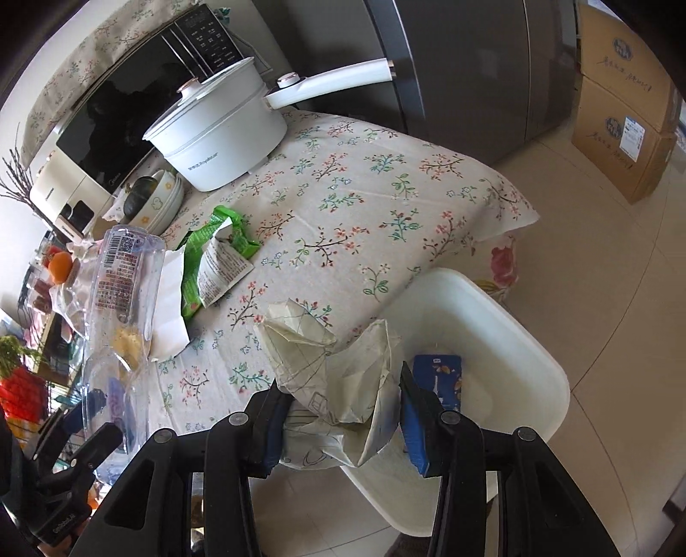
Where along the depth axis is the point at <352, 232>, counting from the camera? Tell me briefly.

Around 10.4 in.

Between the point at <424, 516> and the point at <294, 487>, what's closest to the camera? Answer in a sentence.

It looks like the point at <424, 516> is nearer.

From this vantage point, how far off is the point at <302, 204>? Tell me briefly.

12.1 in.

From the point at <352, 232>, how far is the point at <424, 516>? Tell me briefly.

Looks like 12.1 in.

